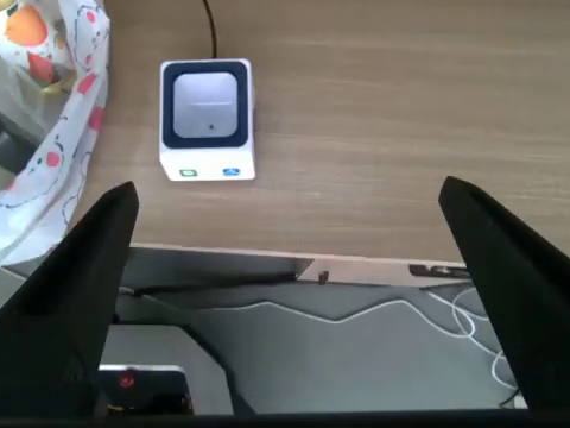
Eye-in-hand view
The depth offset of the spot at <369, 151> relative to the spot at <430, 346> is -66.5 cm.
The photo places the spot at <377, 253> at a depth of 41.5 cm.
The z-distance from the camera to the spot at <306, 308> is 110.7 cm.
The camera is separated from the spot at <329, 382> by 105.9 cm.
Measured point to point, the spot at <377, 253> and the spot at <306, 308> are 72.9 cm apart.
